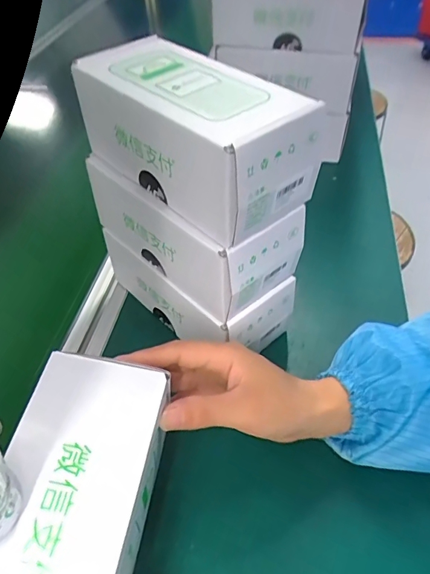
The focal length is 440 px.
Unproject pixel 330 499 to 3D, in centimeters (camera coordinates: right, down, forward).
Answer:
(8.6, 15.8, 33.1)

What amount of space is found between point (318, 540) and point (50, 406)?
8.33 inches

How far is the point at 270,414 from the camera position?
304mm

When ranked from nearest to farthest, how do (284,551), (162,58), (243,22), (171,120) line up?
(171,120)
(284,551)
(162,58)
(243,22)

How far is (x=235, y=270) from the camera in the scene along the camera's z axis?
0.319 meters

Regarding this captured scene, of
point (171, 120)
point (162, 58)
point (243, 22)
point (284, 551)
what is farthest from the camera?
point (243, 22)

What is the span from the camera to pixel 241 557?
309mm

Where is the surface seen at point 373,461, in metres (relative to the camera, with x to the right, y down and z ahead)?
(0.121, 0.134, 0.340)

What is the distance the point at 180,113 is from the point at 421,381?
0.251 m

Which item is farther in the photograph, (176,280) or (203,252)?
(176,280)

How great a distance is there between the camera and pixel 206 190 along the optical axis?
28.7 cm

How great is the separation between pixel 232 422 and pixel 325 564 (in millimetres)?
122

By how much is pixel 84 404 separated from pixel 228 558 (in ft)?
0.510

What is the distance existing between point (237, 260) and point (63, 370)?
0.442 feet

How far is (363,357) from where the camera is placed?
1.139 ft

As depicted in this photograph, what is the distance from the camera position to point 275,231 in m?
0.330

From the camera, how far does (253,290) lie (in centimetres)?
35.1

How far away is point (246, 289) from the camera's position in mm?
340

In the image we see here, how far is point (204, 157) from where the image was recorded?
26.9 cm

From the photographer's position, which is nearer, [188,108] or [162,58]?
[188,108]

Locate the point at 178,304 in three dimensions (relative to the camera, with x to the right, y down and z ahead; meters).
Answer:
(-0.033, 0.016, 0.401)

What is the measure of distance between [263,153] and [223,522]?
0.847 feet

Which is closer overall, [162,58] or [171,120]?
[171,120]
